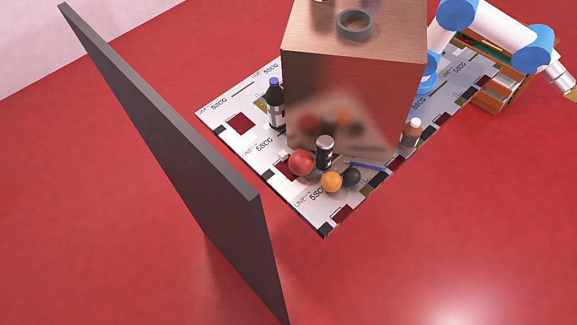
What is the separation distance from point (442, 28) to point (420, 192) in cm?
114.9

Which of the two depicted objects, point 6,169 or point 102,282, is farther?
point 6,169

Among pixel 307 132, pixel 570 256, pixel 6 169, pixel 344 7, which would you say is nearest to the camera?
pixel 344 7

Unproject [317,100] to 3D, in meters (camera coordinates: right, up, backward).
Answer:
(0.082, 0.173, -1.017)

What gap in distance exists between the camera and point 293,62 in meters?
0.915

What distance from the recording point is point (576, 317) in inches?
66.79

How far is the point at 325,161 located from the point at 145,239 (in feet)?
4.313

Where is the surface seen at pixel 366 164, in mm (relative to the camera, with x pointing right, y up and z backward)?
(255, -7, -1179)

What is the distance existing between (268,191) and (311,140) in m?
0.982

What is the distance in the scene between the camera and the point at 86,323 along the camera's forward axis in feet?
5.811

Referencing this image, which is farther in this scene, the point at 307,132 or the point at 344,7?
the point at 307,132

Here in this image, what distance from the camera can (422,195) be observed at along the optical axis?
2.065m

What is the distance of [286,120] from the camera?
1126 millimetres

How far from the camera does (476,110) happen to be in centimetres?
237.4

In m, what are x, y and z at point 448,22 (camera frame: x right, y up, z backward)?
(0.479, 0.417, -1.084)

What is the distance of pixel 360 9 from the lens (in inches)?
36.16

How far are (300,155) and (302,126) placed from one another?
9.1cm

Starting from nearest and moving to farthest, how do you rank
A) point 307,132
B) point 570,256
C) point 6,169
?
1. point 307,132
2. point 570,256
3. point 6,169

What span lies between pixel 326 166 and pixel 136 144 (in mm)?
1622

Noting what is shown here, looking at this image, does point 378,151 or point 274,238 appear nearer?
point 378,151

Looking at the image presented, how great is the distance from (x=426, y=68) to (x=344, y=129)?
402 millimetres

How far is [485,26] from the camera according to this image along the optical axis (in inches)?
42.87

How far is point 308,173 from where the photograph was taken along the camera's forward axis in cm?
114.5
